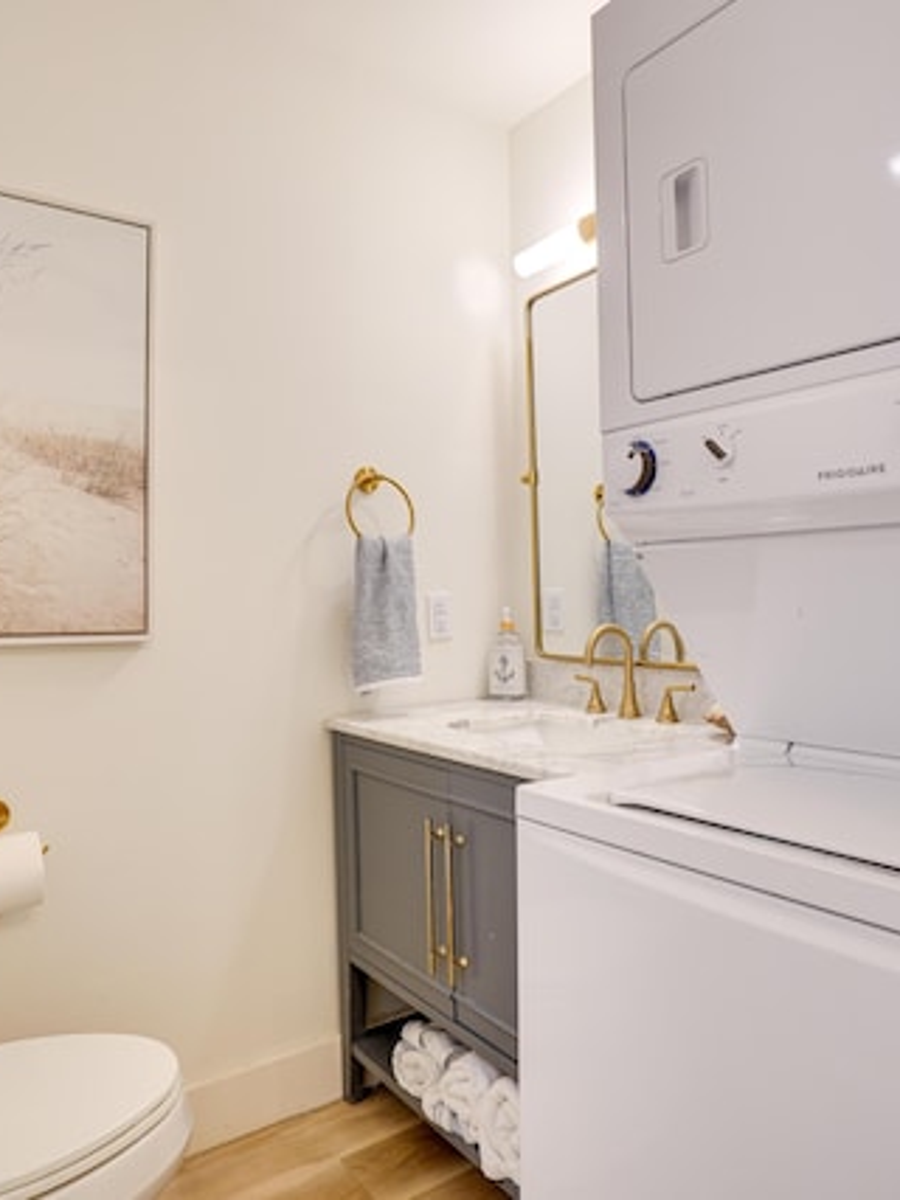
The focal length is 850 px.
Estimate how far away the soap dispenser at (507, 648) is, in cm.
227.7
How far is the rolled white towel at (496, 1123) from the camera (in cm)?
157.9
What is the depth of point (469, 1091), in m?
1.68
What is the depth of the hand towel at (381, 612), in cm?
204.1
